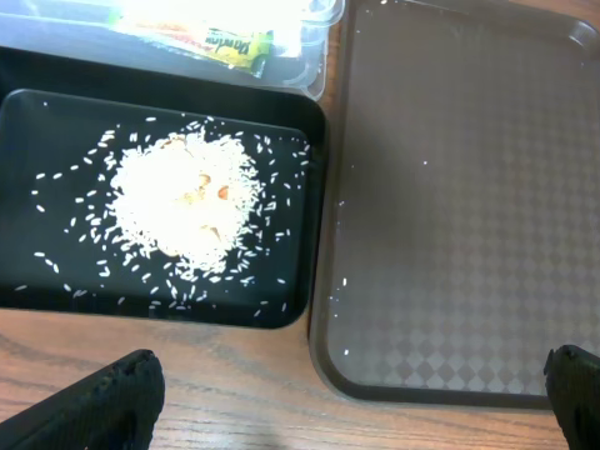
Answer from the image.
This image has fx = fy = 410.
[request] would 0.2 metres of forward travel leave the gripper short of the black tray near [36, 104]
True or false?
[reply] true
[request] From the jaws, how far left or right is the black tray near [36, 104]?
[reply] 257 millimetres left
